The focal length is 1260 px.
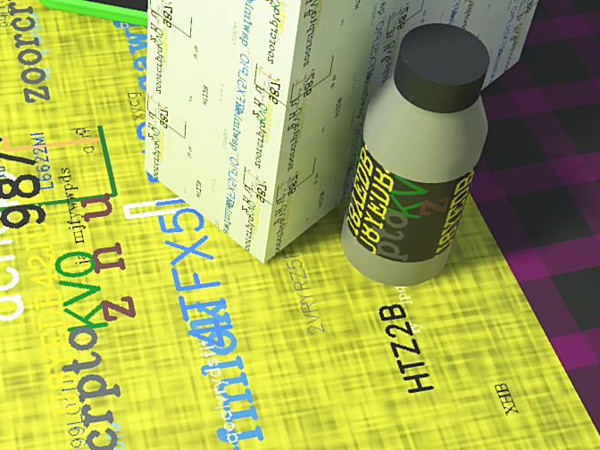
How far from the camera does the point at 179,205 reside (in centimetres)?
49.5

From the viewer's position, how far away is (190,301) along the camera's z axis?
46.6cm

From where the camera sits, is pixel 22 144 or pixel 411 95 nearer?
pixel 411 95

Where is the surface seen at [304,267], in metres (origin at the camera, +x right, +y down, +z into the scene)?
(0.002, 0.016, 0.483)

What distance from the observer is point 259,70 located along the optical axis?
1.360 ft

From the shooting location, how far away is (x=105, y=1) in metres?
0.555

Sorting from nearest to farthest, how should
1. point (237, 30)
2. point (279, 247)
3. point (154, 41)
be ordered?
point (237, 30) < point (154, 41) < point (279, 247)

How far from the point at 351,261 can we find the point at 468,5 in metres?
0.108

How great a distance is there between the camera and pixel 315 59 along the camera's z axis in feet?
1.351

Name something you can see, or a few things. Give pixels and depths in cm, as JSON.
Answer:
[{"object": "bottle", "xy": [417, 157], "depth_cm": 42.8}]

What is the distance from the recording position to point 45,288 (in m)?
0.463

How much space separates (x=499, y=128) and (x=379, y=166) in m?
0.119

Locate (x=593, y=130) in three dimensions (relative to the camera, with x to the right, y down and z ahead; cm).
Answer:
(12.7, -4.1, 54.7)

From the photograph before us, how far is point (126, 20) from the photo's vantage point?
1.828ft

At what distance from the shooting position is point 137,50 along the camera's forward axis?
0.549 metres

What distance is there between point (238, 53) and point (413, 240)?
0.098m

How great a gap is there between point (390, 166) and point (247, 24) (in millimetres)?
72

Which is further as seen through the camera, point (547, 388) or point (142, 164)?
point (142, 164)
